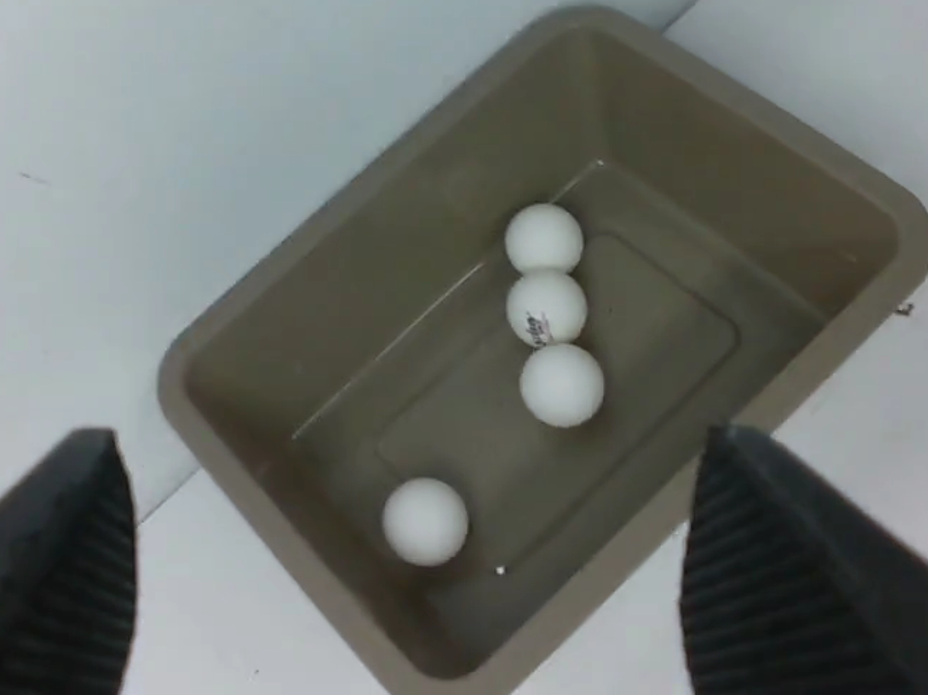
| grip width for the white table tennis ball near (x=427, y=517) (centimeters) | 3.9 |
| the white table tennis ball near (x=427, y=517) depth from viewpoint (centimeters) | 58.7 |
